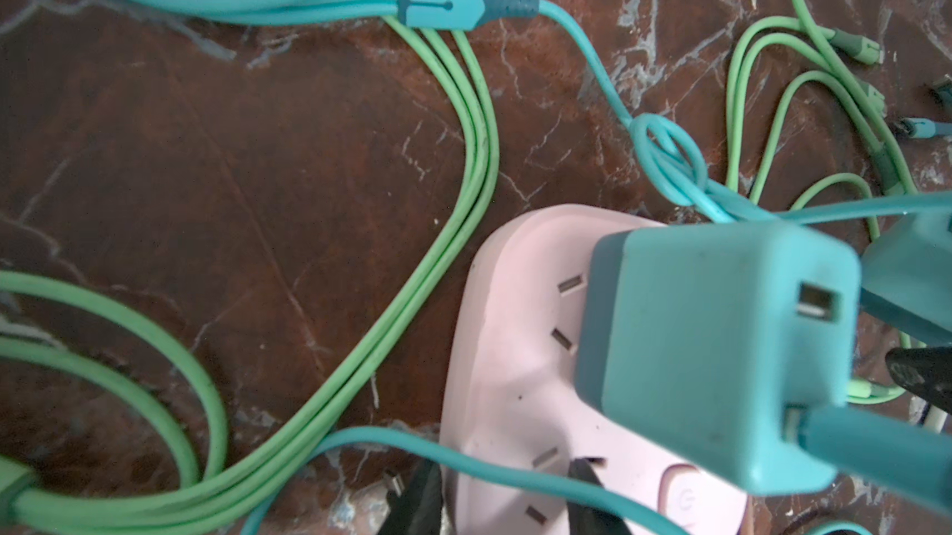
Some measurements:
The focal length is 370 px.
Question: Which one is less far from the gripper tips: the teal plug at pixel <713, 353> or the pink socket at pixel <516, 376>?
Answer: the pink socket

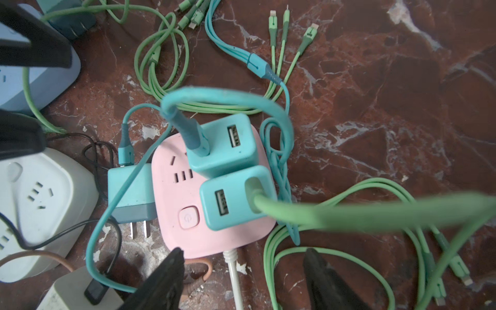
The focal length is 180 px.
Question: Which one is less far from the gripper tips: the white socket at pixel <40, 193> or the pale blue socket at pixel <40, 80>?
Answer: the white socket

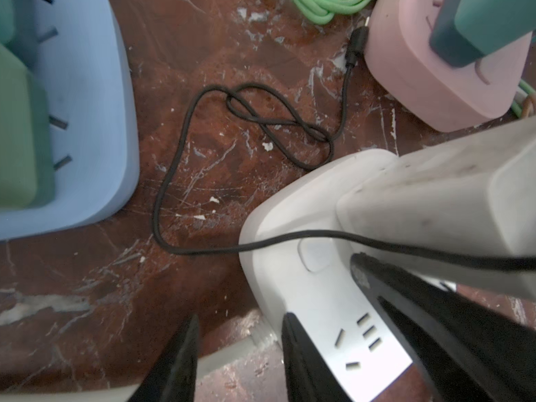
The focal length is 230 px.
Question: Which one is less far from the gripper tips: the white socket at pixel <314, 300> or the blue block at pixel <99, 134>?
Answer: the white socket

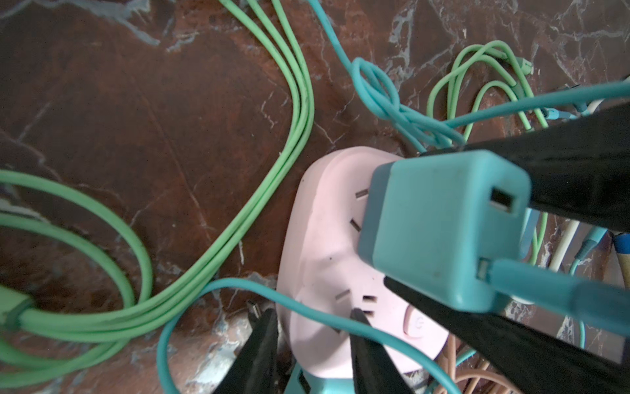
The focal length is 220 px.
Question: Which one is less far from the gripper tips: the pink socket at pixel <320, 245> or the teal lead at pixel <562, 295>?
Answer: the pink socket

